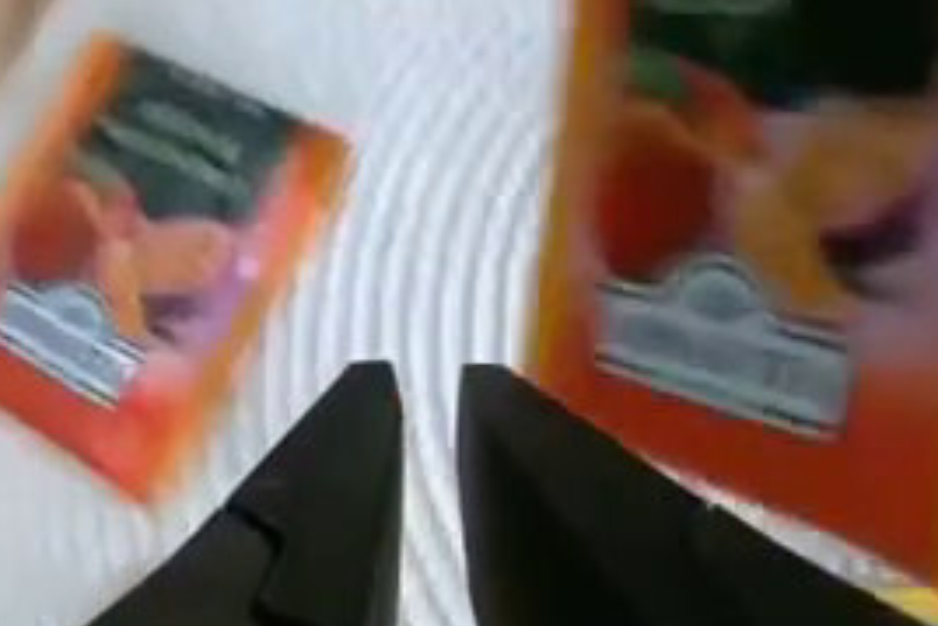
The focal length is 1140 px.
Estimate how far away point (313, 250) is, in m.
0.21
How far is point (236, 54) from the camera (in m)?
0.23
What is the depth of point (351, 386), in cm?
9.8
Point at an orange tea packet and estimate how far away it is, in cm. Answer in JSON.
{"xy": [155, 215], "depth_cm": 21.7}
